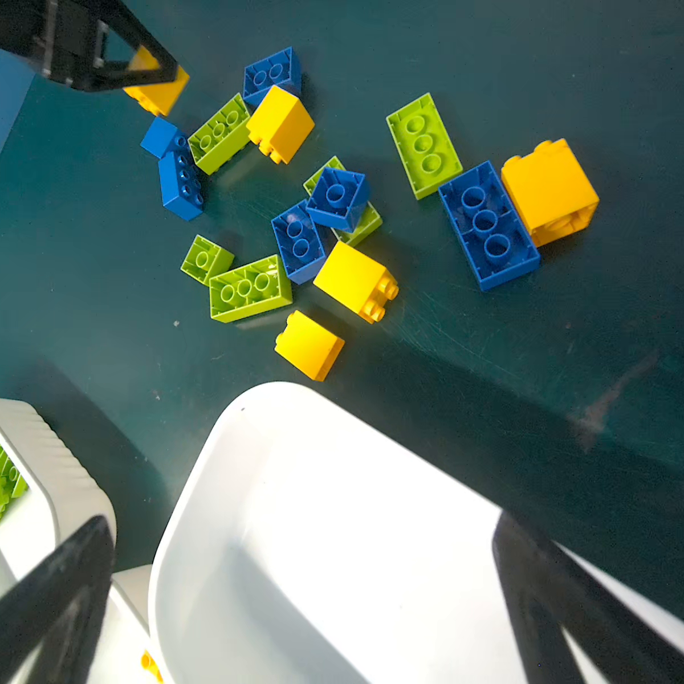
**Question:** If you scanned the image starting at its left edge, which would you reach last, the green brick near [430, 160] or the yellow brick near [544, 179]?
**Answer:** the yellow brick

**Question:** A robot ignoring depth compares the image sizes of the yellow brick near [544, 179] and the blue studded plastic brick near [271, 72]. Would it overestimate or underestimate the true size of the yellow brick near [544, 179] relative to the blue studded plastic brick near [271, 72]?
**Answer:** overestimate

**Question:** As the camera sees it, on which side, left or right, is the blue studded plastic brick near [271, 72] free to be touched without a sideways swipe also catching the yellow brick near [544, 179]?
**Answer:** left

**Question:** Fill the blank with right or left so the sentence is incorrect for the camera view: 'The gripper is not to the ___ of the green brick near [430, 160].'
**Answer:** left

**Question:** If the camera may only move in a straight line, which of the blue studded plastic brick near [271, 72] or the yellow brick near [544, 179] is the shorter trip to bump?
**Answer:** the yellow brick

